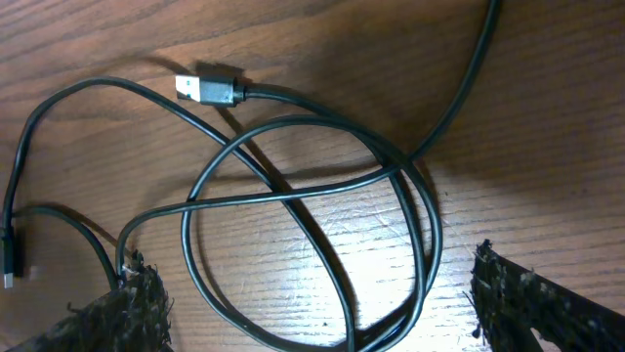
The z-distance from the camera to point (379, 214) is 5.9 in.
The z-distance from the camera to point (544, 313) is 2.6 in.
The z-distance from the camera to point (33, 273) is 8.9 in.
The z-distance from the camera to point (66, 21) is 7.4 in.
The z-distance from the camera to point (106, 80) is 7.1 in.
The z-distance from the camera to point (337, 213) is 6.1 in.
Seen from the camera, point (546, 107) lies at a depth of 4.9 in.
